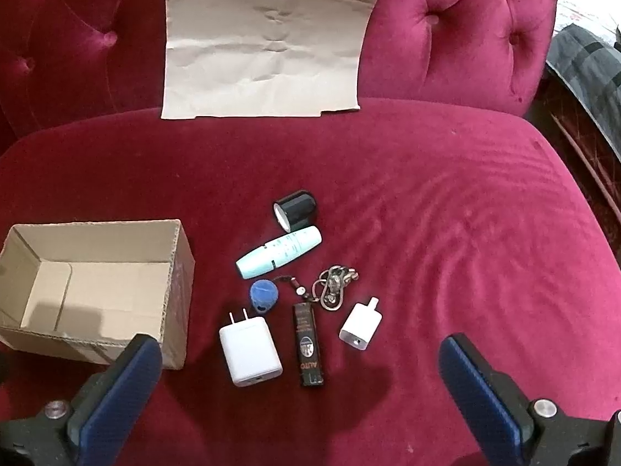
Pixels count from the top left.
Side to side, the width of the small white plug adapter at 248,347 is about 1.7 in.
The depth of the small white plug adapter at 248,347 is 10.6 in.
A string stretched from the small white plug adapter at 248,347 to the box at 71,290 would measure 8.3 in.
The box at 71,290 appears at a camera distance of 12.0 in.
